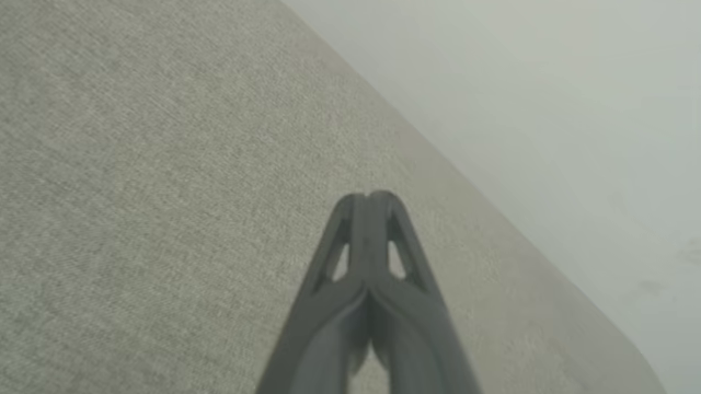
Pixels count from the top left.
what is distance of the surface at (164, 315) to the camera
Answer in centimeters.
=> 19.2 centimeters
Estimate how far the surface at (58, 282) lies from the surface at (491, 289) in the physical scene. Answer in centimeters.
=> 27.5 centimeters
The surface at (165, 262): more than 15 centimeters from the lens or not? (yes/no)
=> Yes
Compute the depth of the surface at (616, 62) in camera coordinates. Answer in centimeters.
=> 61.3 centimeters
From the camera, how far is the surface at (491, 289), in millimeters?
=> 371 millimeters
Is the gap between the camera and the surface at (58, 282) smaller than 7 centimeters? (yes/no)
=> No
